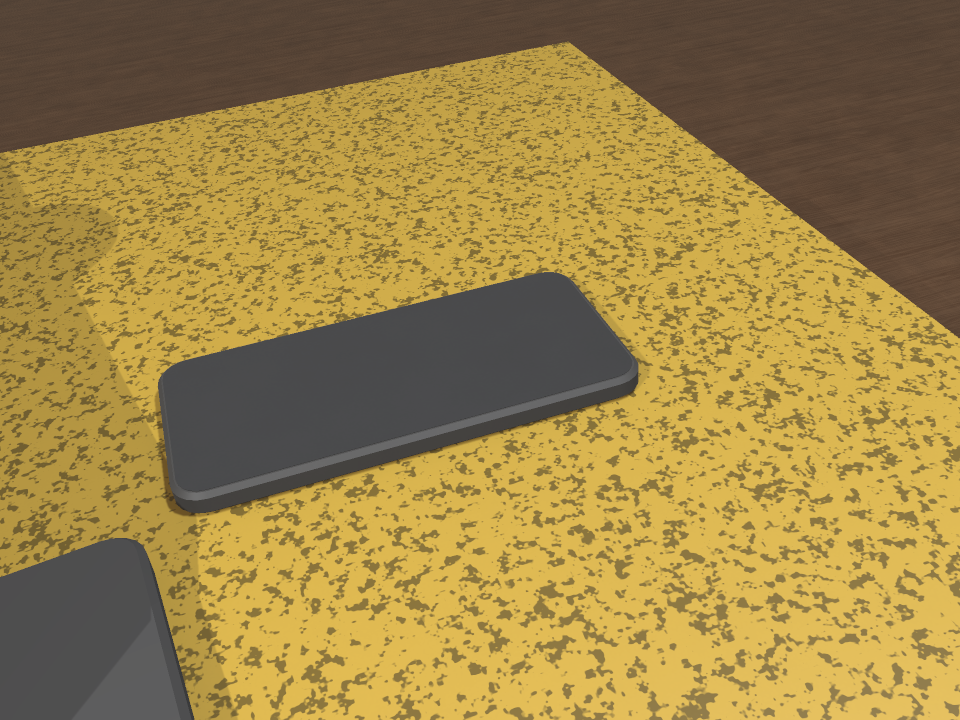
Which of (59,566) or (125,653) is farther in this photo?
(59,566)

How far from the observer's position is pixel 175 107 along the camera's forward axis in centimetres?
231.2

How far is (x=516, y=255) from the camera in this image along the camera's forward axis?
38.7 cm

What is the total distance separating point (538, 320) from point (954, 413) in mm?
130

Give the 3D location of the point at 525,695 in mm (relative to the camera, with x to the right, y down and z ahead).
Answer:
(10, 77, 229)

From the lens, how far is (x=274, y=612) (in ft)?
0.834

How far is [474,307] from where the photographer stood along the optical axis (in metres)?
0.345

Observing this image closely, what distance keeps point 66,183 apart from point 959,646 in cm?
41.7

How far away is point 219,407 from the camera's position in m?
0.311

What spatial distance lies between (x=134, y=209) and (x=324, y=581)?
249 mm

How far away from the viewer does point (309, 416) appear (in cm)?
30.4

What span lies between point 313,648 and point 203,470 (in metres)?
0.070

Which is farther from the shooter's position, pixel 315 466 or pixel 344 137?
pixel 344 137

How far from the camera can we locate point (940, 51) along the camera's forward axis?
223.0 cm

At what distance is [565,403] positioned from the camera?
0.304m

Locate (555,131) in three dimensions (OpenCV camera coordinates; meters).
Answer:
(0.036, -0.109, 0.477)

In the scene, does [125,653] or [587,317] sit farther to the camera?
[587,317]
